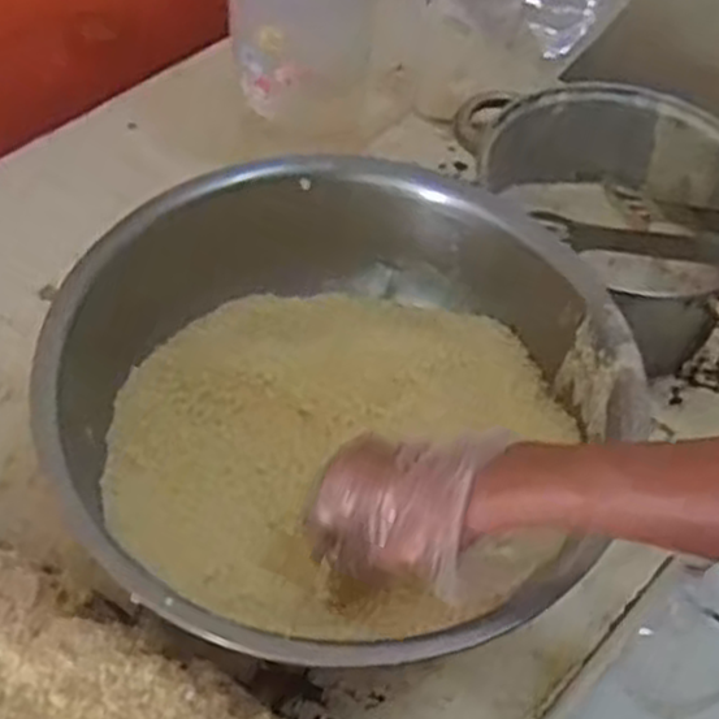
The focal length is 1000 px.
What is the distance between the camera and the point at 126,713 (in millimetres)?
554

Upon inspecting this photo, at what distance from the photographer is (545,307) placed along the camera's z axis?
28.87 inches

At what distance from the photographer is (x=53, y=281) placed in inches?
32.58

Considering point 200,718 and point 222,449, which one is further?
point 222,449

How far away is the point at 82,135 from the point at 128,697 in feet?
1.808

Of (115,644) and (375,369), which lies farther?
(375,369)

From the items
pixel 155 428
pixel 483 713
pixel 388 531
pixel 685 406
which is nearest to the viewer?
pixel 388 531

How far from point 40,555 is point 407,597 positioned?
267 mm

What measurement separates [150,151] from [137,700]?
0.573m

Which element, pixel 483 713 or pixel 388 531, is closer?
pixel 388 531

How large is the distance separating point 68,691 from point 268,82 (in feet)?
1.698

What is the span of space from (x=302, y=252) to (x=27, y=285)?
23.6cm

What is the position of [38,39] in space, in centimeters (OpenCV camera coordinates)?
(-31.3, -31.0, 100.5)

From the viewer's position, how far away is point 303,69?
916mm

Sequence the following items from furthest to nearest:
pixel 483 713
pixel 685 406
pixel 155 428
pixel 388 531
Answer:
pixel 685 406 → pixel 155 428 → pixel 483 713 → pixel 388 531

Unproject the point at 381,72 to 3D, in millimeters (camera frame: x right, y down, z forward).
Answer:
(20, -257, 924)

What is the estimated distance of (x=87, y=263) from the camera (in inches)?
28.01

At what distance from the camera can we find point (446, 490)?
0.524 meters

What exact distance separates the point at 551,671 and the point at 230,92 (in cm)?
62.2

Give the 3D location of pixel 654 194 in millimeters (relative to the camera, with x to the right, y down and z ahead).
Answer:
(251, -139, 863)

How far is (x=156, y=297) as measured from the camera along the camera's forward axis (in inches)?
29.25

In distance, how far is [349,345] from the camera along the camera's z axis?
753 millimetres

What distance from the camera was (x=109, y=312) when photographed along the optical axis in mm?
720
